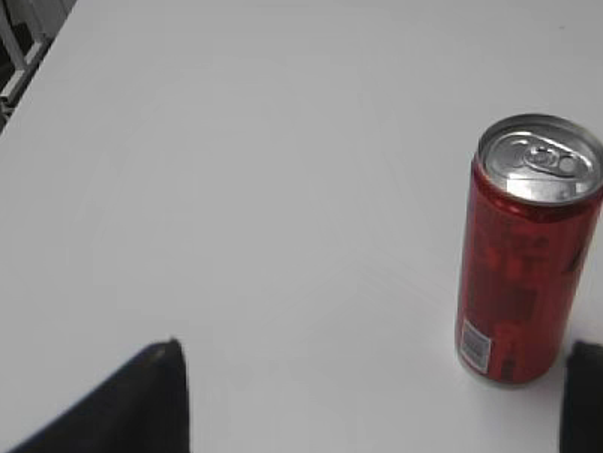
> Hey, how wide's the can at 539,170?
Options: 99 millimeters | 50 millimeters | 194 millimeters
50 millimeters
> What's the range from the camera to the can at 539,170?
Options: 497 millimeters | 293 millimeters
293 millimeters
